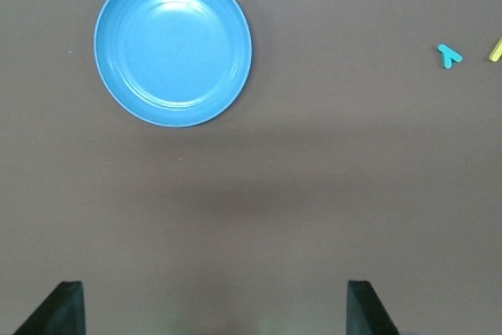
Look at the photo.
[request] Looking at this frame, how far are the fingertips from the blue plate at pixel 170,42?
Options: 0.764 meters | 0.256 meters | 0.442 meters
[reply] 0.442 meters
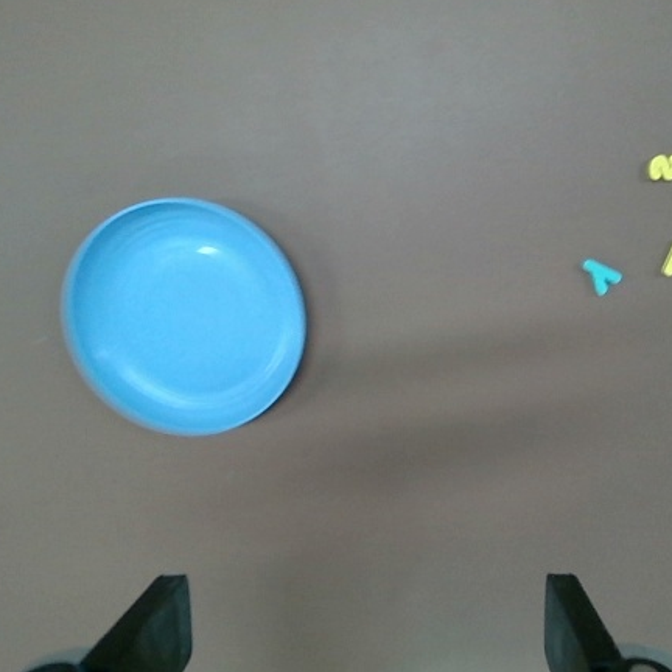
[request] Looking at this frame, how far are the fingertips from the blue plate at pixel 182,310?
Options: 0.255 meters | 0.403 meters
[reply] 0.403 meters
